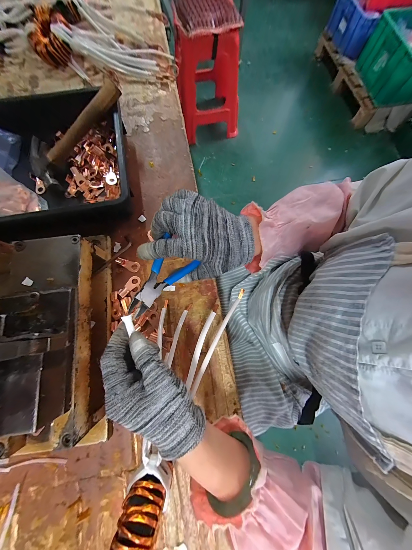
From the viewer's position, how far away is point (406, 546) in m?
0.14

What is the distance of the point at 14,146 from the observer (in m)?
0.35

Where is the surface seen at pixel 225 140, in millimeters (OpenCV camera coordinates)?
(129, -901, 1226)

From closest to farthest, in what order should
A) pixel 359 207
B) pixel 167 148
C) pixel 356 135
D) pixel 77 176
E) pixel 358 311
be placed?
pixel 358 311 < pixel 359 207 < pixel 77 176 < pixel 167 148 < pixel 356 135

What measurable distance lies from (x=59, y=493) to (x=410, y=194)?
1.857 feet

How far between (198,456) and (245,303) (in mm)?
342

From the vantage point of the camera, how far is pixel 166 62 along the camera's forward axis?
0.43m

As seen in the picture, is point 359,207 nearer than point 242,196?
Yes

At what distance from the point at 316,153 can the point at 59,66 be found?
1237 millimetres

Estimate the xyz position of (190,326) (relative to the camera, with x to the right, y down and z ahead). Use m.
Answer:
(-0.026, 0.085, 0.304)

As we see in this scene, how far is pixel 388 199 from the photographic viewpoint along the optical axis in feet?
0.72

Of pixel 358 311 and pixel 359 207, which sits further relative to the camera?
pixel 359 207

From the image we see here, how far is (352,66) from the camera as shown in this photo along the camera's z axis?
3.108ft

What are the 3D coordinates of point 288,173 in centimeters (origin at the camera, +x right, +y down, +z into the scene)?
(52.5, -64.5, 116.3)

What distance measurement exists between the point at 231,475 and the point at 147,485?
9.2 centimetres

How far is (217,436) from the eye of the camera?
0.20 metres

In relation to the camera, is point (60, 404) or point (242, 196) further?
point (242, 196)

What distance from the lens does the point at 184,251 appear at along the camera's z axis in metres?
0.20

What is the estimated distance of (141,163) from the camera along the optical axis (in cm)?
37.3

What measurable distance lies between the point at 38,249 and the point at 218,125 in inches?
50.97

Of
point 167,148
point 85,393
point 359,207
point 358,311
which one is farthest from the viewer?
point 167,148

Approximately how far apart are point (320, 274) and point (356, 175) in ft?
3.89

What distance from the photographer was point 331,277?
0.23 meters
